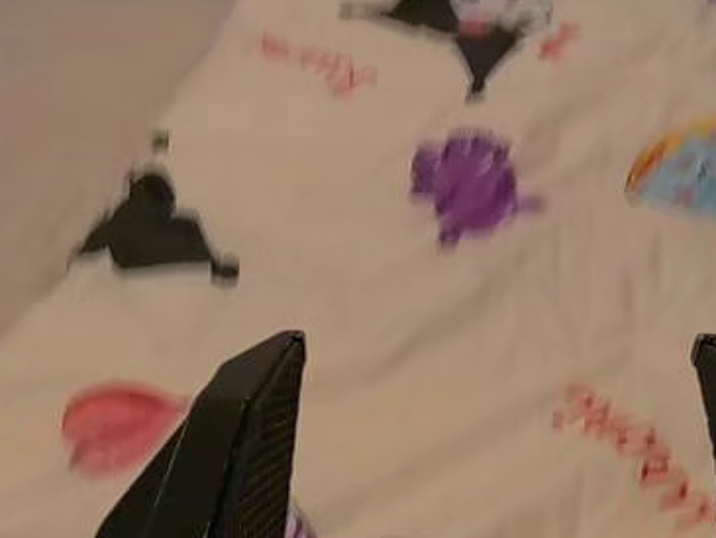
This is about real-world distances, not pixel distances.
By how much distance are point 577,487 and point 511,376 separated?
83mm

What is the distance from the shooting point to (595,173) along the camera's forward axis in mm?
580

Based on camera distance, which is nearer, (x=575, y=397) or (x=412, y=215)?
(x=575, y=397)

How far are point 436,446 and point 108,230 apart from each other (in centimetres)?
29.1

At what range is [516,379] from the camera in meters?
0.455

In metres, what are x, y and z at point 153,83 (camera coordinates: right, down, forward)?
(-0.204, -0.187, 0.822)

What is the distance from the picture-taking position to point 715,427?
0.104m

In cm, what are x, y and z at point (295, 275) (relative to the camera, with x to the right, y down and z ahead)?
(-4.0, 0.5, 53.1)

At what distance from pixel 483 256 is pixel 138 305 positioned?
0.225 m

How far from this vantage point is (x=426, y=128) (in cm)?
64.0

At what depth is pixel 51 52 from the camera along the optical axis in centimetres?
87.5

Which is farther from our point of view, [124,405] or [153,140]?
[153,140]

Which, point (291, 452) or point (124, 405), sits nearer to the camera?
point (291, 452)

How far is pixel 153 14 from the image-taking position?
913mm

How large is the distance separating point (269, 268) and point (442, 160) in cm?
16.2

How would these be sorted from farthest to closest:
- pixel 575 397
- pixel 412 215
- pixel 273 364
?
pixel 412 215 → pixel 575 397 → pixel 273 364

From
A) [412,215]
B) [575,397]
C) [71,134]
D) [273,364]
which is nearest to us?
[273,364]

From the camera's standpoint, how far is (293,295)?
51.8 centimetres

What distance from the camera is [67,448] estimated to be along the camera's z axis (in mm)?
423

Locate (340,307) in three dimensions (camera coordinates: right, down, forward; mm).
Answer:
(-10, 24, 509)

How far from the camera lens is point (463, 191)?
0.579 metres

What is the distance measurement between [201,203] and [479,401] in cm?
26.3

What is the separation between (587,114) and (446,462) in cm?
34.0
